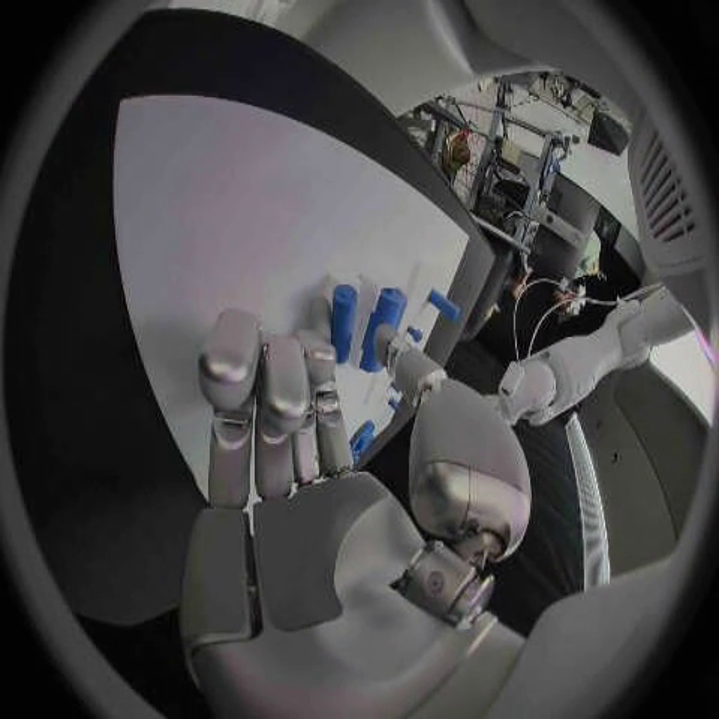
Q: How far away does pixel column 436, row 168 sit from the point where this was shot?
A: 15 cm
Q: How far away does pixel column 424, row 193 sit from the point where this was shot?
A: 16 cm
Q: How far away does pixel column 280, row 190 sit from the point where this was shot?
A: 8 cm
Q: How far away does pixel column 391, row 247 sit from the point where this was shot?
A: 16 cm
